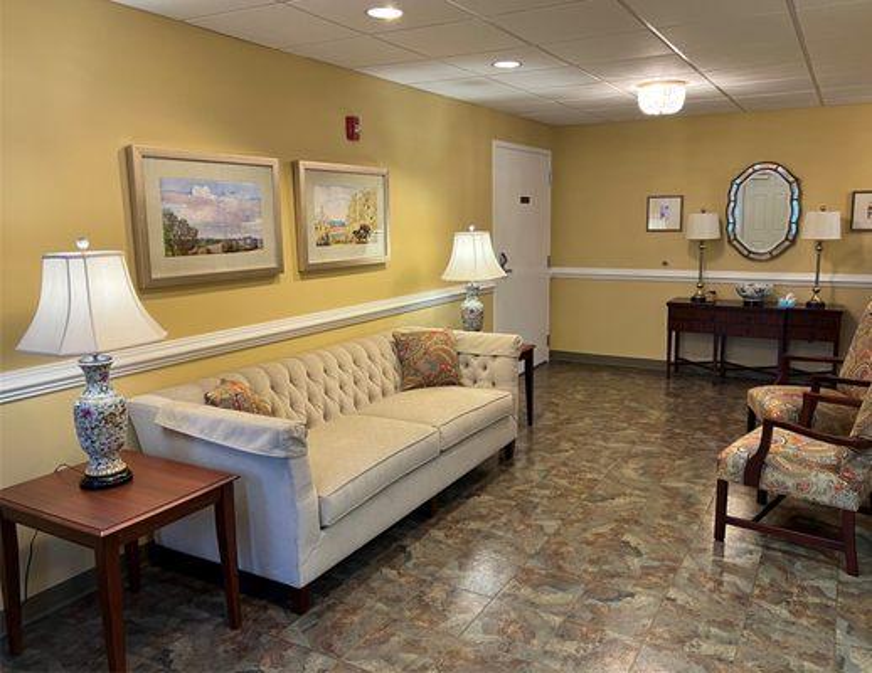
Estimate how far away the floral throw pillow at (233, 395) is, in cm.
285.2
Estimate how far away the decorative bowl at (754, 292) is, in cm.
586.9
